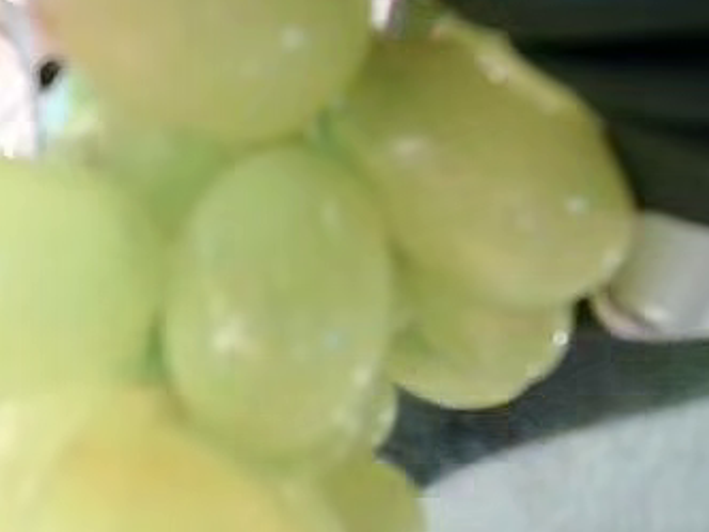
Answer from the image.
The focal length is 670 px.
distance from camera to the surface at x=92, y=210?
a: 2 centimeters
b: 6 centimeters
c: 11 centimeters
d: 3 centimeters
b
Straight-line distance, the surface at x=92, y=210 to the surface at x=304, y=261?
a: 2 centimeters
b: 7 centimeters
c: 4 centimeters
a
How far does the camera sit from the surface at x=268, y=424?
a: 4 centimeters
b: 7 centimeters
b
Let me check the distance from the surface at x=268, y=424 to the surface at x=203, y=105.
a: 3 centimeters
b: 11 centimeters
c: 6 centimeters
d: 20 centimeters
a
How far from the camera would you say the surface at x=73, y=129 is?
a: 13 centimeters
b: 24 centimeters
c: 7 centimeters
c
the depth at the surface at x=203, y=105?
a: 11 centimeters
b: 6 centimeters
b
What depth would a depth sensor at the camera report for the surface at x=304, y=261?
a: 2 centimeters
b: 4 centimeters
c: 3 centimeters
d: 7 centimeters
d
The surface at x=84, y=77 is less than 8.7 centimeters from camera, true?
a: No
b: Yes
b
